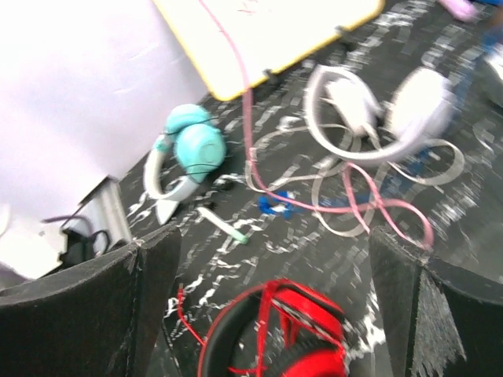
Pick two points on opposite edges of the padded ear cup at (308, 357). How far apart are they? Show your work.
Real size ≈ 6.2 cm
Endpoints: (277, 357), (342, 357)
Size in pixels = 342 − 277 = 65 px
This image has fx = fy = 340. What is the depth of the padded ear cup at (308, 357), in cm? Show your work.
Distance from the camera = focal length × real size / size in pixels = 340 × 6.2 / 65 = 32.4 cm
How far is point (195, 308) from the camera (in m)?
0.501
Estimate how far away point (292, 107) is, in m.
0.608
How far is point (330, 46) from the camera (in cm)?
63.8
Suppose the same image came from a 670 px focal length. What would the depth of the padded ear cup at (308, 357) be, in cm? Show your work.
Distance from the camera = focal length × real size / size in pixels = 670 × 6.2 / 65 = 63.9 cm
